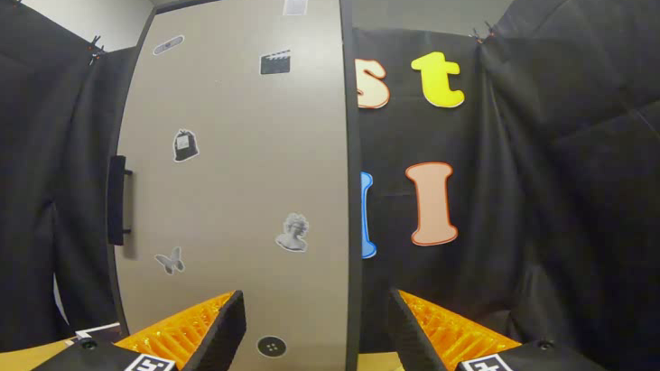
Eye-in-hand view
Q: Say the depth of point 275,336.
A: Roughly 33.4 cm
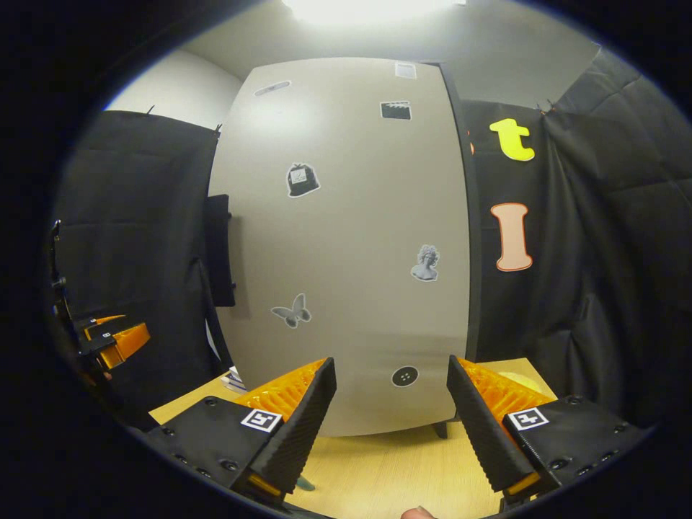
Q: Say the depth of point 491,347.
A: Roughly 75.4 cm
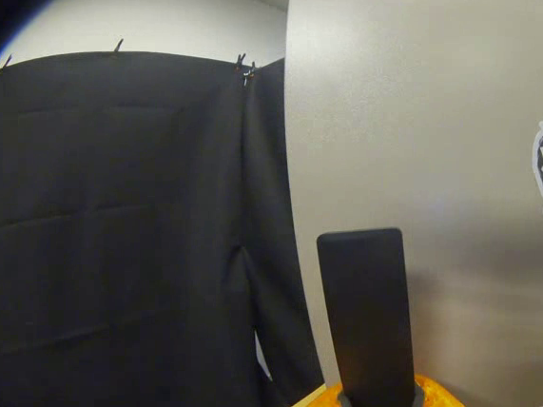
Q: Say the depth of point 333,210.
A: Roughly 17.3 cm
